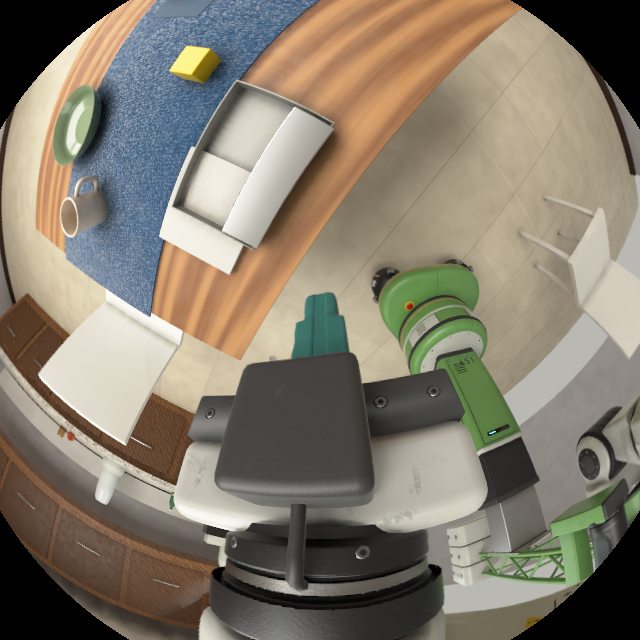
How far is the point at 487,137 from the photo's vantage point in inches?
25.86

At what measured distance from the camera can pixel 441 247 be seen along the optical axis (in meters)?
1.053

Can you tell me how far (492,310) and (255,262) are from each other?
1.628 metres

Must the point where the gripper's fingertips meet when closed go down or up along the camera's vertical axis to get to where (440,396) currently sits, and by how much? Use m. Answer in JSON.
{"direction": "down", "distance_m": 0.031}

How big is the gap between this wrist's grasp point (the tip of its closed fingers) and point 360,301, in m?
1.127

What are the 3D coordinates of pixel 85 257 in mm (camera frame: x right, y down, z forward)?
(-574, -153, 317)

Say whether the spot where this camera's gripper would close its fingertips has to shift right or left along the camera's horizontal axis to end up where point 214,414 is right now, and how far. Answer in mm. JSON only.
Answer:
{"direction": "left", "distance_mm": 41}

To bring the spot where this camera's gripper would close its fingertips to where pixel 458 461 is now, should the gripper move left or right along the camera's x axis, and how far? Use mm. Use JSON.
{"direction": "right", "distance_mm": 33}

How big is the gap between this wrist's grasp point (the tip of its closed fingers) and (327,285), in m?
1.059

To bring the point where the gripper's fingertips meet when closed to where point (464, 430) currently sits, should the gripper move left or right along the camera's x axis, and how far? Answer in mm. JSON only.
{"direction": "right", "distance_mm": 39}

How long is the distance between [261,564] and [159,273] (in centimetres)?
48.1

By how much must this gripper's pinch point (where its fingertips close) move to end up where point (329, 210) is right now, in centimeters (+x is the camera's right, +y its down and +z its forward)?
(1.2, -15.9, 15.4)

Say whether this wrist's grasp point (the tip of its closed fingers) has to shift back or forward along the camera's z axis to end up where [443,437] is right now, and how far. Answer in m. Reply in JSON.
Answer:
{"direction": "back", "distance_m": 0.109}

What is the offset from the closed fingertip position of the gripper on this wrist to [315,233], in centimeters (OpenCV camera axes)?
(-1.0, -12.8, 17.6)

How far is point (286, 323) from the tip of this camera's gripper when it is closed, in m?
1.207

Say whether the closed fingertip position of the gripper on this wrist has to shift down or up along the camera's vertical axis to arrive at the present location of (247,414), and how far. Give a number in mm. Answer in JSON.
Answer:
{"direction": "down", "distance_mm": 28}

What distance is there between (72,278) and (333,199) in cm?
235.8

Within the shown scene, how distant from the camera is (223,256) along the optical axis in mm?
341

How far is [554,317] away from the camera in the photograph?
1304mm

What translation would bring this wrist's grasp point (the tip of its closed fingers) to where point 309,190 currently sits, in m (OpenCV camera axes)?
(-0.018, -0.185, 0.136)
